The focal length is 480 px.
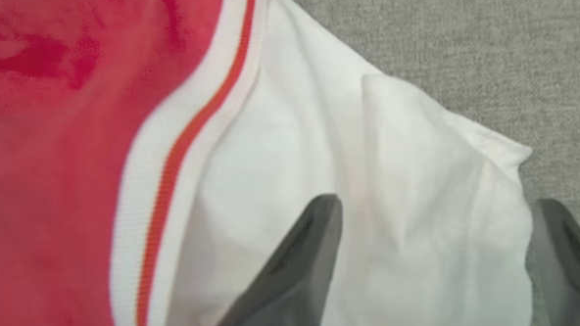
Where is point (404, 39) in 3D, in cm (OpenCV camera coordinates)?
(3.2, -3.5, 13.4)

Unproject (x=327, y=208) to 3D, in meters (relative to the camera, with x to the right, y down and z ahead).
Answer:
(0.008, 0.009, 0.100)

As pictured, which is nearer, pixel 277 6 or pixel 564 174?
pixel 564 174

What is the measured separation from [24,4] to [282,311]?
135 millimetres

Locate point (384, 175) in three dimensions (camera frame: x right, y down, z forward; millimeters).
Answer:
(21, 3, 106)

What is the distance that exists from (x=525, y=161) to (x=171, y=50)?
0.102 metres

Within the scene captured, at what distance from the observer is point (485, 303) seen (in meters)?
0.100

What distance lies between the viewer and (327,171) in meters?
0.117

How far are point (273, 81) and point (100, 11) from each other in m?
0.063

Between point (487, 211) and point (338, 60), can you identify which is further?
point (338, 60)

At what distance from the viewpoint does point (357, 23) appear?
0.461ft

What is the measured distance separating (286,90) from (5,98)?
8.9 cm

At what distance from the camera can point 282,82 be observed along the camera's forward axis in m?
0.131

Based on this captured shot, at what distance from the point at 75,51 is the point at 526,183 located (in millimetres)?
136

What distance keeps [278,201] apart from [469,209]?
0.155 feet

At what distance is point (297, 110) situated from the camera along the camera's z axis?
127 millimetres

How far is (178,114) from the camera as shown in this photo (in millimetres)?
137

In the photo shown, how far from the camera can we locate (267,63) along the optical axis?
0.443ft

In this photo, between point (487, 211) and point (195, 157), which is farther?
point (195, 157)

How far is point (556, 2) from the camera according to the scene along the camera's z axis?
0.118 metres

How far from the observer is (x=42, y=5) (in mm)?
164
